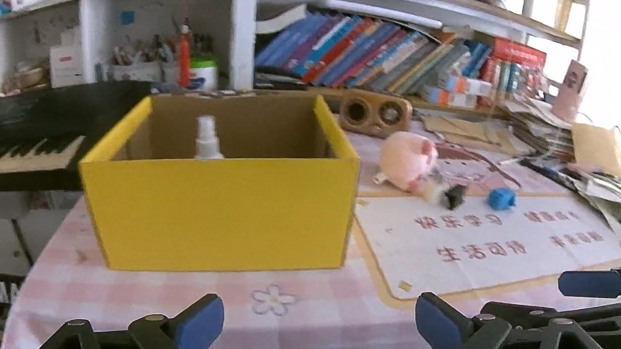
Q1. Estimate how far the yellow box at 276,205 lies from the pink plush pig at 408,156 in the physical scene.
A1. 25.1 centimetres

Q2. Is the pink plush pig at 408,156's width under 3.6 centimetres? (yes/no)
A2. No

Q3. The pink plush pig at 408,156 or the yellow box, farther from camera?
A3. The pink plush pig

